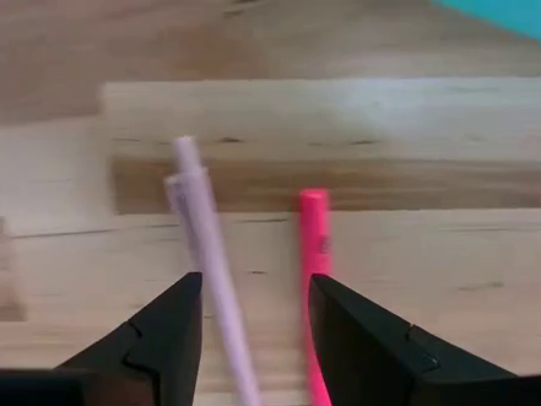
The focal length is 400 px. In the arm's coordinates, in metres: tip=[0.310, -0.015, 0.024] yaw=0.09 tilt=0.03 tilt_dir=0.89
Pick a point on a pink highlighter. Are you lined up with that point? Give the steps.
Pink highlighter: pixel (314, 201)
Spot straight below the gripper: (251, 241)
Gap right in the picture ~ 0.022 m
Gap up in the picture ~ 0.016 m
Picture right, in the arm's axes = (cos(yaw), sin(yaw)) = (cos(0.09), sin(0.09)) = (0.996, 0.090)
Picture up, in the arm's axes = (-sin(yaw), cos(yaw)) = (-0.090, 0.996)
Move = gap right * picture right + gap up * picture up = 0.022 * (0.996, 0.090) + 0.016 * (-0.090, 0.996) = (0.020, 0.018) m
New position = tip + move = (0.310, -0.015) + (0.020, 0.018) = (0.330, 0.003) m
Length of the move = sqrt(0.020**2 + 0.018**2) = 0.027 m
Lined up (within 0.02 m)? 0.027 >= 0.02, so no
